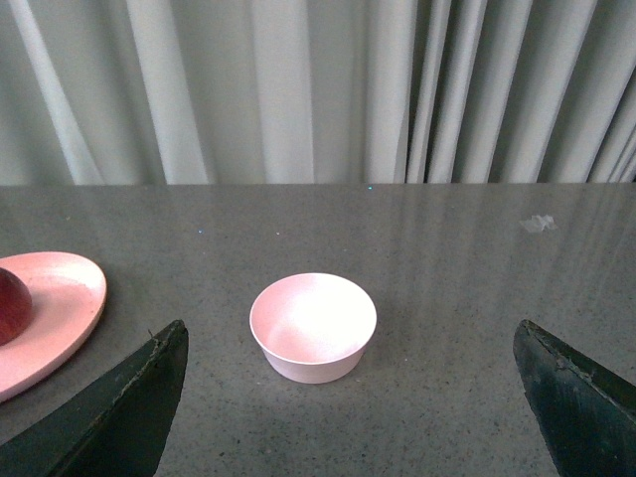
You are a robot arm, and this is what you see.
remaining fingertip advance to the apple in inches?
10
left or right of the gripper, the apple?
left
